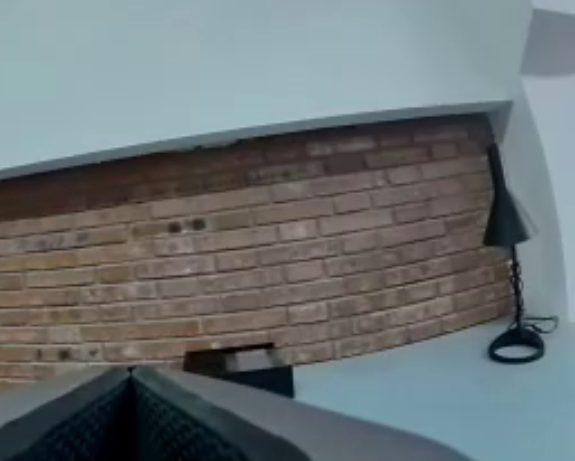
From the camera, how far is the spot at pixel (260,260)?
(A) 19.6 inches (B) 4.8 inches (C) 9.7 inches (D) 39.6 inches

(D)

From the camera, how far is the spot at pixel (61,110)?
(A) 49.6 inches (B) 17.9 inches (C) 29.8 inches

(C)

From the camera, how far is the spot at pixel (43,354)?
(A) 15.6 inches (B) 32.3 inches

(B)

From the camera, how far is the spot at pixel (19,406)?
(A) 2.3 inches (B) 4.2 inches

(A)

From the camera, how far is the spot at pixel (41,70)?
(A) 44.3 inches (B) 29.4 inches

(B)

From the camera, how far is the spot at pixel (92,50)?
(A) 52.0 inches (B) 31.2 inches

(B)

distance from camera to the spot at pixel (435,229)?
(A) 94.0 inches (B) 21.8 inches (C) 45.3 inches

(C)

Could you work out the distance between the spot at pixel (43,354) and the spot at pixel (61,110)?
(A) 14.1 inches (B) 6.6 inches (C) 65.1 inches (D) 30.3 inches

(D)

